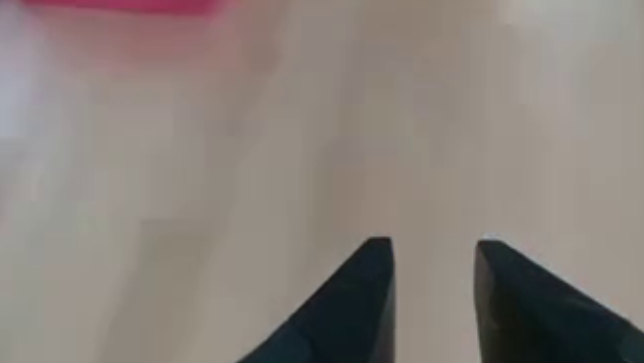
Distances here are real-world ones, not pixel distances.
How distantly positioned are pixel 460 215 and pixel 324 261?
0.259 ft

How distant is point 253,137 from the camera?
0.404 metres

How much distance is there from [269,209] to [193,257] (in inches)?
1.96

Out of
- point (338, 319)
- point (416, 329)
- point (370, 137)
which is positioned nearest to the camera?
point (338, 319)

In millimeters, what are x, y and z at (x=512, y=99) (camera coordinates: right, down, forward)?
(116, -50, 391)

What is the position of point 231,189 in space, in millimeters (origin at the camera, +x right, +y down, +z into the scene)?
(-52, 5, 387)

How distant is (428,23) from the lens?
43.3cm

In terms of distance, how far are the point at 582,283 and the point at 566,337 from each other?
0.279 metres

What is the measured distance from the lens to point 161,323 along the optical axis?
1.149 ft

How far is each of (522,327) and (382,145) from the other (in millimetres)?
312

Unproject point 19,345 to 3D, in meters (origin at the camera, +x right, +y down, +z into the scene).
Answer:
(-0.160, 0.087, 0.356)

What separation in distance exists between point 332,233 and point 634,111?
19.3cm

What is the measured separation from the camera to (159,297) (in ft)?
1.175

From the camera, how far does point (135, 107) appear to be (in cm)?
43.1

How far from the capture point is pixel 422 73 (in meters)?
0.412

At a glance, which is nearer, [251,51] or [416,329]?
[416,329]

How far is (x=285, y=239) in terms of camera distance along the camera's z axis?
0.365 m

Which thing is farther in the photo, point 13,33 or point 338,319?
point 13,33

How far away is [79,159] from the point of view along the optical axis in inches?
16.35

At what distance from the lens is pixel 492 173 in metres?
0.367

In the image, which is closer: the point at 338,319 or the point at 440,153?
the point at 338,319

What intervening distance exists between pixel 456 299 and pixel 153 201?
0.184 metres

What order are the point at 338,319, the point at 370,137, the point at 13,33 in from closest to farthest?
1. the point at 338,319
2. the point at 370,137
3. the point at 13,33
